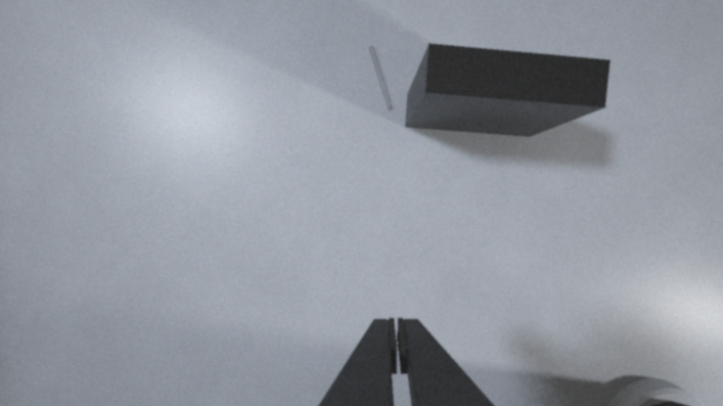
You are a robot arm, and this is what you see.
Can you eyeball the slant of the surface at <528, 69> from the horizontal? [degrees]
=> 0
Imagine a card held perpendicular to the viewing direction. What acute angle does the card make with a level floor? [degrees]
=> 0
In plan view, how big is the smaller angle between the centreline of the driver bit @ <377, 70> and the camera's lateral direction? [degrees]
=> 72
